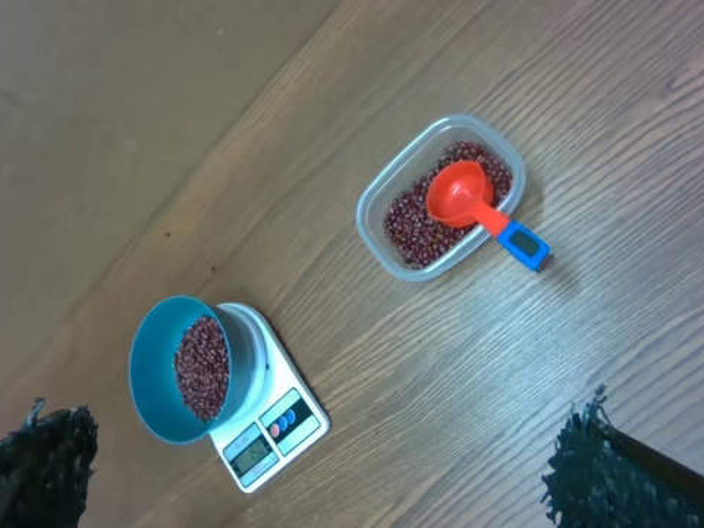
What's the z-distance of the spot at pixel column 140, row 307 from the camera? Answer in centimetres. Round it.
73 centimetres
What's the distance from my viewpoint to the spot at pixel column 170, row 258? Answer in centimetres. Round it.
71 centimetres
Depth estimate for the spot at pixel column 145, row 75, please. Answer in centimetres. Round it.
56 centimetres
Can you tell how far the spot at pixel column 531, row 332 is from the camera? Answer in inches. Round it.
18 inches
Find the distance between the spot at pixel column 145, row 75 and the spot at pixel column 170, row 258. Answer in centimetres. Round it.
27 centimetres
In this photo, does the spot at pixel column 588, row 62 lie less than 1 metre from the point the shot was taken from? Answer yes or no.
yes
